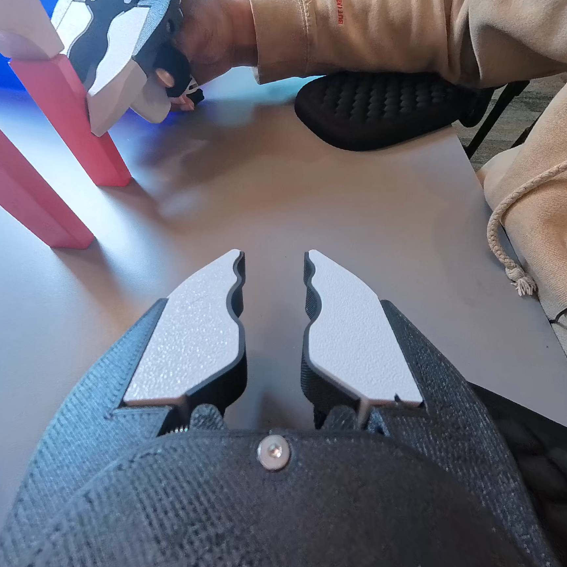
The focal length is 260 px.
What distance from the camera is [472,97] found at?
29.4 centimetres

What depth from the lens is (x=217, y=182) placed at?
0.231 m

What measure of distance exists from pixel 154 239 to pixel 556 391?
272 millimetres

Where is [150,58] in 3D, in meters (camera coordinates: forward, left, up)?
(0.174, 0.094, 0.159)

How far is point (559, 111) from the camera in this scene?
0.164m

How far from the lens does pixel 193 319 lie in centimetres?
8.5

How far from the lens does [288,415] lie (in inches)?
5.69

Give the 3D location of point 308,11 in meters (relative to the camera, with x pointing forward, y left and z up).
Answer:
(0.240, -0.023, 0.261)

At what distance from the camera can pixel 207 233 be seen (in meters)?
0.203

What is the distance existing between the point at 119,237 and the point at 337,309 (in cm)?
18.4

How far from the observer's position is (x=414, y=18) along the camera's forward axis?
0.253 meters

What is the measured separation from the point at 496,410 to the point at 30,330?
0.854ft

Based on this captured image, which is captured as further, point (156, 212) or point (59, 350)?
point (156, 212)

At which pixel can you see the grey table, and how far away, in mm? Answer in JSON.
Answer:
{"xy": [301, 211], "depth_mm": 218}

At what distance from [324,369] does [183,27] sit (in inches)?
11.37

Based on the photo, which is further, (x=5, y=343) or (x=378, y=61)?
(x=378, y=61)

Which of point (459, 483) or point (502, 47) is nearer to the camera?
point (459, 483)

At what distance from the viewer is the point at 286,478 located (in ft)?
0.158

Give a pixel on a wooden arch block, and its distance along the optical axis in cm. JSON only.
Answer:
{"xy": [5, 24], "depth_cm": 12.0}
